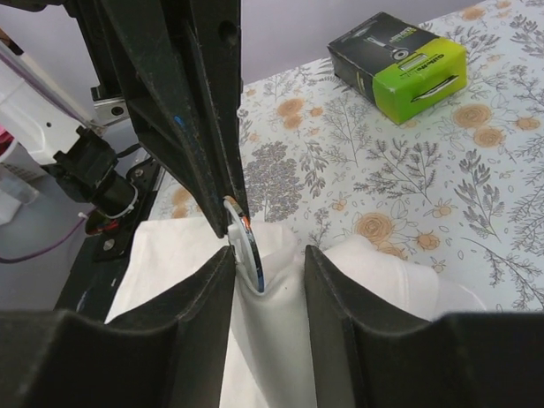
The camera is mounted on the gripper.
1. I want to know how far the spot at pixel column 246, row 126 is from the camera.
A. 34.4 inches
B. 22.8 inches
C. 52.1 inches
B. 22.8 inches
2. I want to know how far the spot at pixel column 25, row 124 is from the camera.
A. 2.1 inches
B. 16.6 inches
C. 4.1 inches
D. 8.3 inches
B. 16.6 inches
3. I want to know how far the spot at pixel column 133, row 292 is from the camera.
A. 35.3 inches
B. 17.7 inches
B. 17.7 inches
